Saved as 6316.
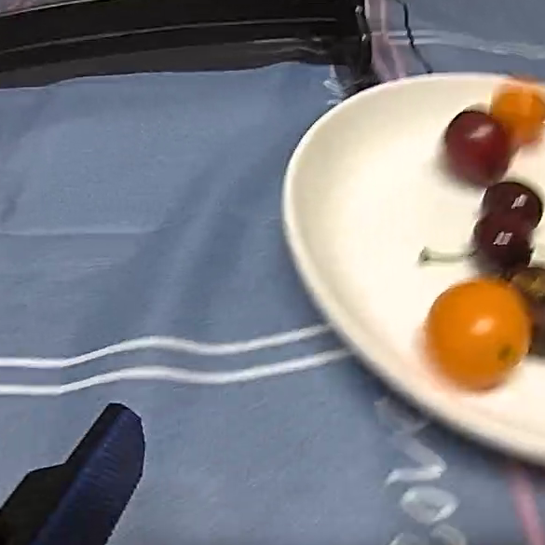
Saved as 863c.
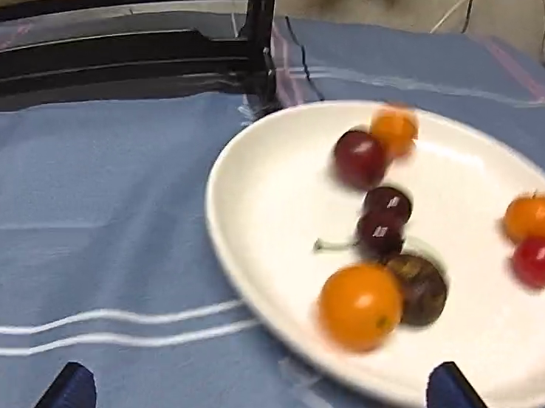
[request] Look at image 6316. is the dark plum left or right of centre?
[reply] Right
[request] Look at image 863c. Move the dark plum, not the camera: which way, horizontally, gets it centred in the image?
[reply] Left
